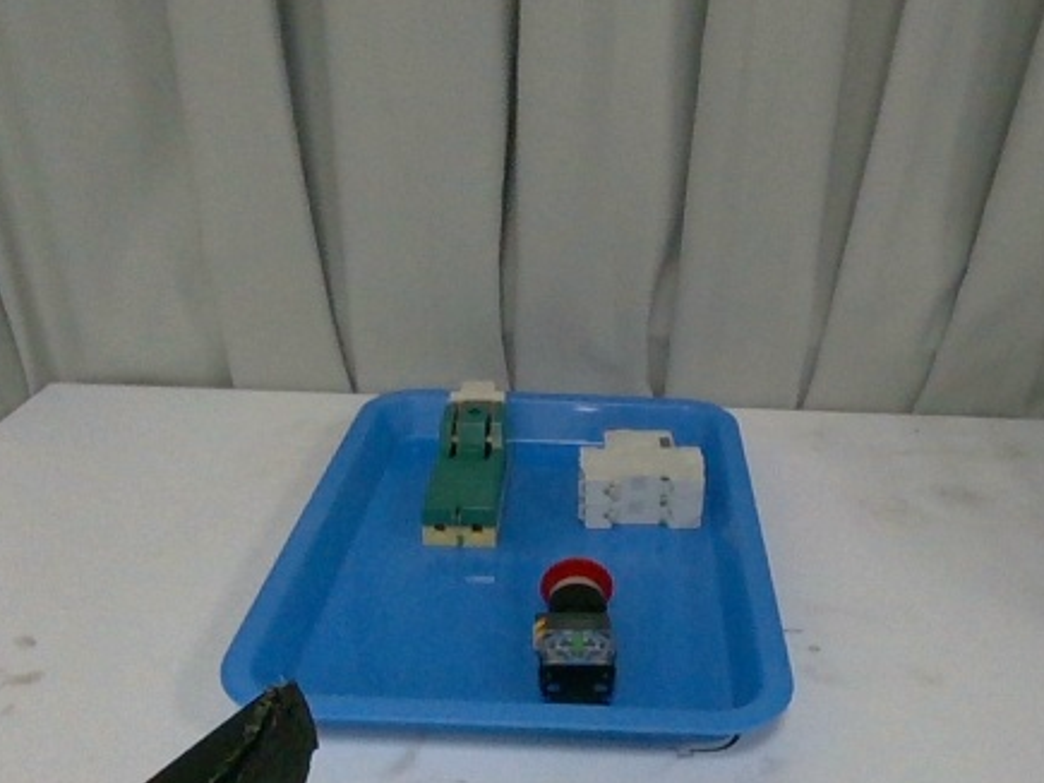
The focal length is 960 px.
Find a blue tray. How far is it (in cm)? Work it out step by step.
Location: (402, 635)
Opposite edges: (281, 554), (768, 574)
Apparent size = sqrt((768 - 281)**2 + (574 - 554)**2) = 487 px
True size ~ 26.0 cm
Distance from the camera = focal length * true size / apparent size = 960 * 26.0 / 487 = 51.3 cm
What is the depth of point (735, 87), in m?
0.59
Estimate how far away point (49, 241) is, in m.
0.67
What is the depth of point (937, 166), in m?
0.64
